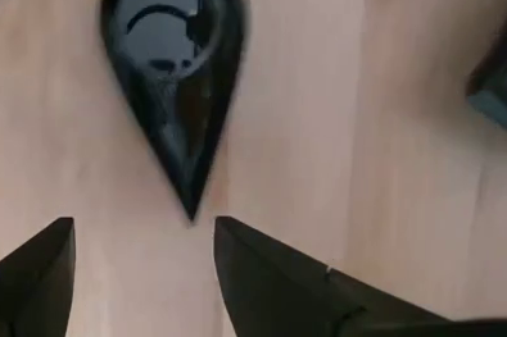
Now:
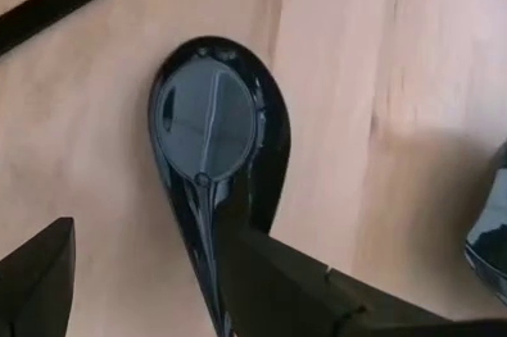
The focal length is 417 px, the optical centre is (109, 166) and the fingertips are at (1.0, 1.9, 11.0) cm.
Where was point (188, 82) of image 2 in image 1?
out of view
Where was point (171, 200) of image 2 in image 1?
[131, 109]
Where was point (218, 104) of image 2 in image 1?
[171, 2]
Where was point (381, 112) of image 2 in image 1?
out of view
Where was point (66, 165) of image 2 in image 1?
[47, 97]
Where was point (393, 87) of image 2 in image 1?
out of view
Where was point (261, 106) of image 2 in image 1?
out of view
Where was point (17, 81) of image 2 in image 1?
out of view
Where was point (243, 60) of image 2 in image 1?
out of view
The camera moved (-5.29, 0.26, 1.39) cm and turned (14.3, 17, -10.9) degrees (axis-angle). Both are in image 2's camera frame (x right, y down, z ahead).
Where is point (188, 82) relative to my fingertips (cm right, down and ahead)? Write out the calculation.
In image 1: out of view, so can't triangulate
Depth by eye ≈ 13.5 cm
Right of the camera = (x - centre x) · depth / focal length = (188 - 109) · 13.5 / 417 = 2.6 cm
Down from the camera = (y - centre y) · depth / focal length = (82 - 166) · 13.5 / 417 = -2.7 cm
Offset = (right, down, depth) - fingertips = (2.6, -2.7, 13.5) - (1.0, 1.9, 11.0) = (1.6, -4.6, 2.5) cm
Between the fingers? no
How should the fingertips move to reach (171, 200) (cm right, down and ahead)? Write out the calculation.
In image 1: (131, 109)
Lens distortion: small
Corrected for the turn = (131, 109) rotated by (-14.3, -17, 10.9) degrees = (6, 207)
Shift in x = 6 - 171 = -165 px
Pixels from centre = 6 - 109 = -103 px
Depth = (focal length · move right - pixels from centre · move ahead) / shift = (417 · (-5.29) - (-103) · 1.39) / (-165) = (-2205.93 - (-143.17)) / (-165) = -2062.76 / (-165) = 12.5 cm
Right of the camera = (x - centre x) · depth / focal length = (171 - 109) · 12.5 / 417 = 1.9 cm
Down from the camera = (y - centre y) · depth / focal length = (200 - 166) · 12.5 / 417 = 1.0 cm
Offset = (right, down, depth) - fingertips = (1.9, 1.0, 12.5) - (1.0, 1.9, 11.0) = (0.9, -0.9, 1.5) cm
Between the fingers? no
